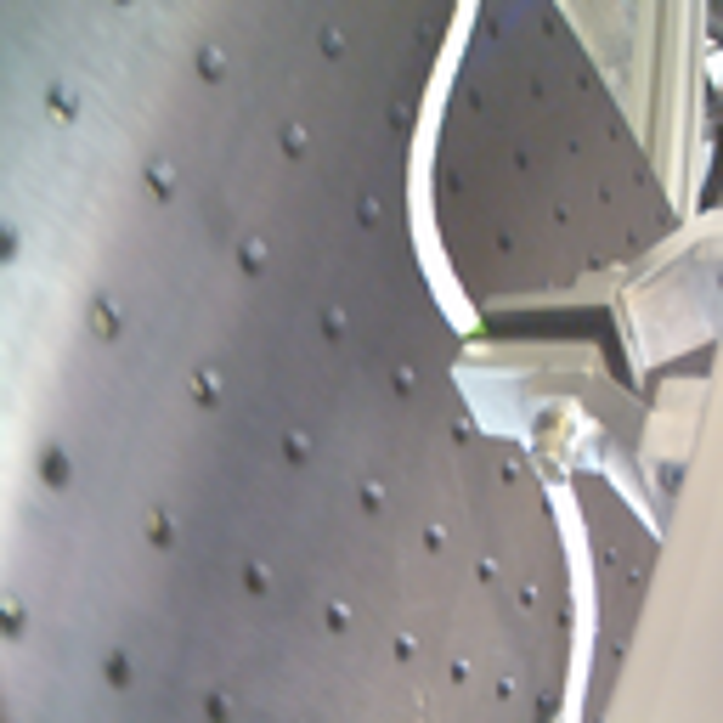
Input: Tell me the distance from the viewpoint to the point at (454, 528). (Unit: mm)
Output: approx. 181mm
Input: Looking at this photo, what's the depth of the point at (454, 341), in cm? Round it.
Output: approx. 18cm
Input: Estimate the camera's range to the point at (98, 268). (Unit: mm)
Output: approx. 124mm
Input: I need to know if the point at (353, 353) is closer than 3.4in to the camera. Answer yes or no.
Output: no
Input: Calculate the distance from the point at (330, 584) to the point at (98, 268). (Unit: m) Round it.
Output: approx. 0.08m
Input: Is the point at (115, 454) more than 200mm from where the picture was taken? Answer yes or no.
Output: no
